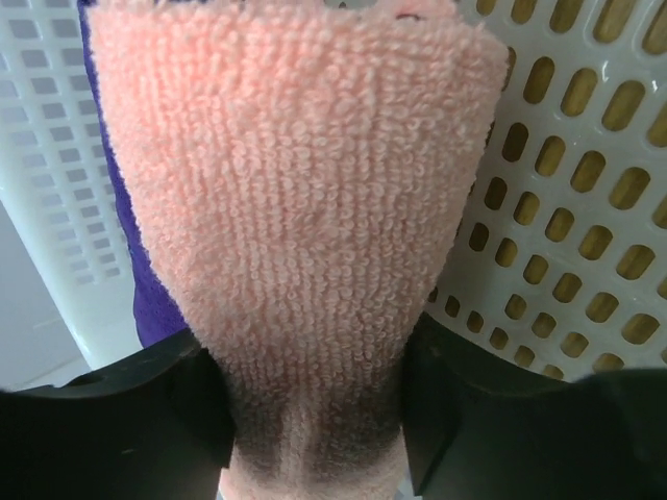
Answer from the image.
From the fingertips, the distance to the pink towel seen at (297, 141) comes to 4 inches.
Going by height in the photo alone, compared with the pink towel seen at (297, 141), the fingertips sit lower.
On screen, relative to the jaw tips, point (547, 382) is lower.
